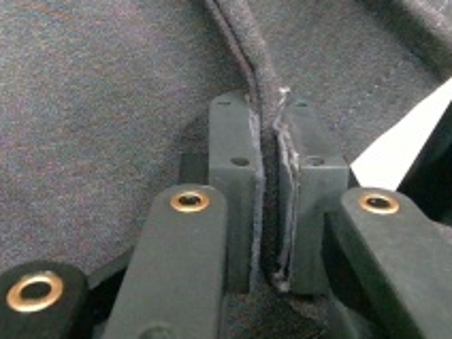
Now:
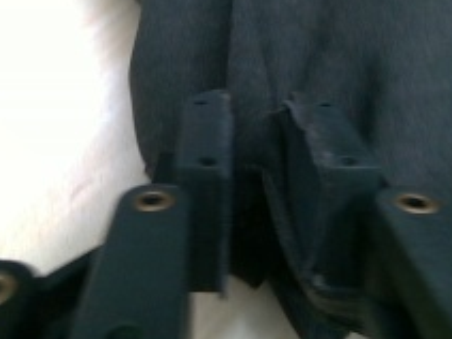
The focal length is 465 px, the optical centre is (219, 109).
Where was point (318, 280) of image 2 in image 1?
on the gripper
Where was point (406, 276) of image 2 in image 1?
on the gripper
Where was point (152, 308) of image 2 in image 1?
on the gripper
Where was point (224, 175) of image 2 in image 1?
on the gripper
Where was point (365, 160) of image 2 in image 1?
on the gripper
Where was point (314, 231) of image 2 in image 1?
on the gripper
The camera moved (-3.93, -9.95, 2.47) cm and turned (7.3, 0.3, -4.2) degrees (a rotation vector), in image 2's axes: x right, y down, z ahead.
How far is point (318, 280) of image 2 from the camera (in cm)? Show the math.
Match in image 1: it moves with the camera, so can't triangulate
Estimated depth ≈ 8.4 cm
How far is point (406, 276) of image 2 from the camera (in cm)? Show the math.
Match in image 1: it moves with the camera, so can't triangulate
Estimated depth ≈ 6.1 cm
